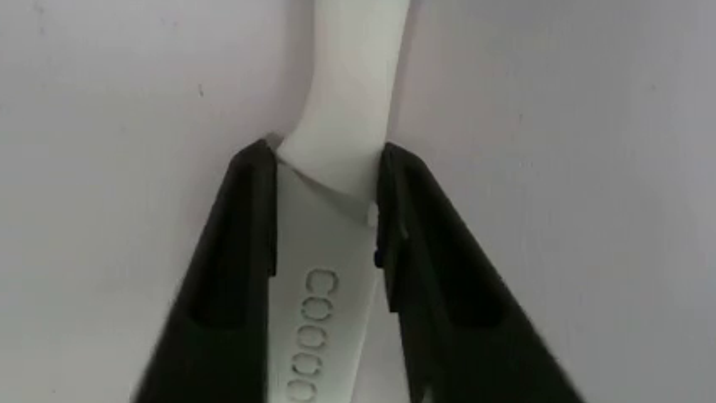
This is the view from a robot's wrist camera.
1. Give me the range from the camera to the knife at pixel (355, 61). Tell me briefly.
Roughly 4.2in from the viewpoint.
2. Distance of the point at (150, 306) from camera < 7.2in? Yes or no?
Yes.
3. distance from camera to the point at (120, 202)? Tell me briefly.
Depth: 4.8in.
